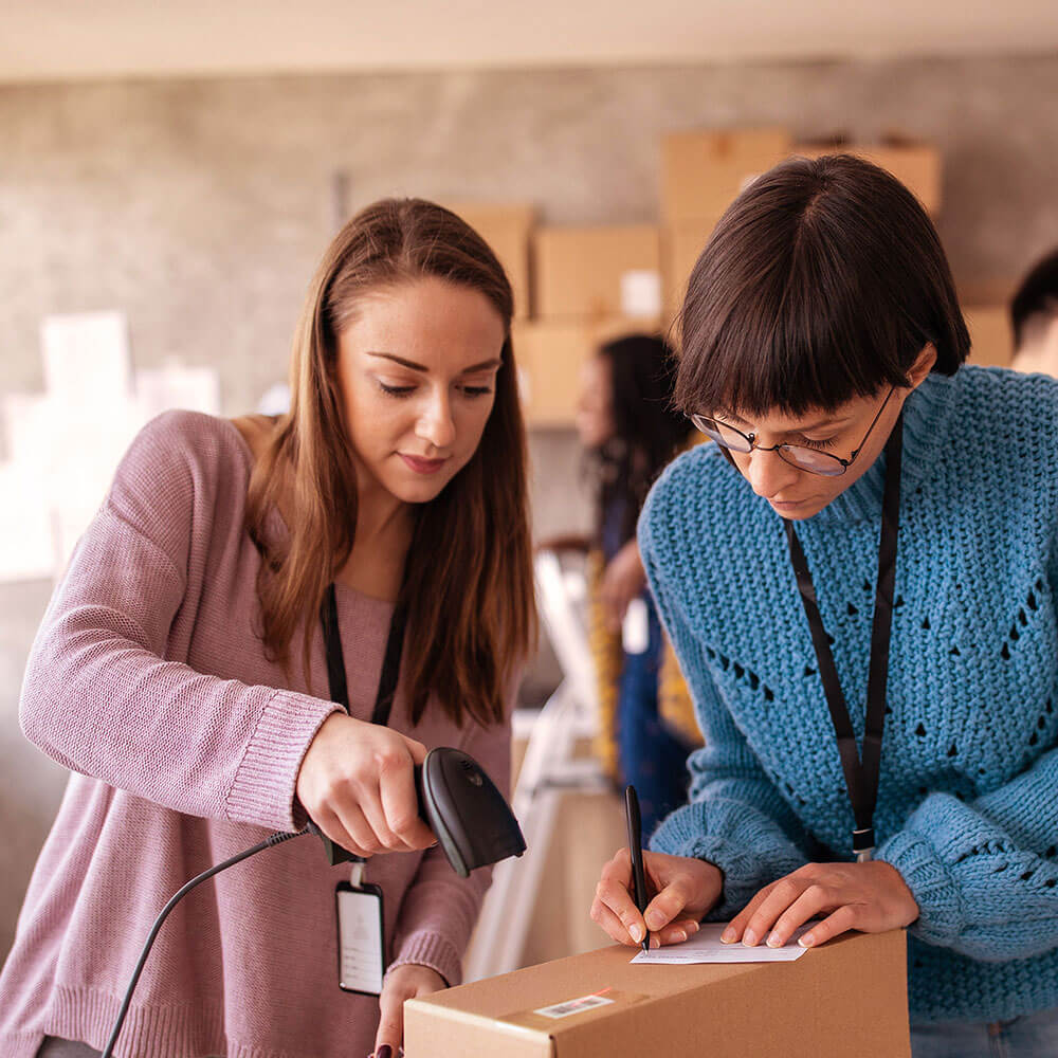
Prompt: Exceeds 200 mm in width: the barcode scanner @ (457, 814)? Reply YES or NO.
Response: NO.

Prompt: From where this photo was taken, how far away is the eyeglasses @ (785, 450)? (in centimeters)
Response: The eyeglasses @ (785, 450) sits about 139.9 cm away.

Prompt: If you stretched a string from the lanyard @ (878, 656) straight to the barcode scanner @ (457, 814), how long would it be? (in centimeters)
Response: roughly 42.4 cm

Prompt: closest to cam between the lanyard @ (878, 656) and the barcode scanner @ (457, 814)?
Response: The closer one is the barcode scanner.

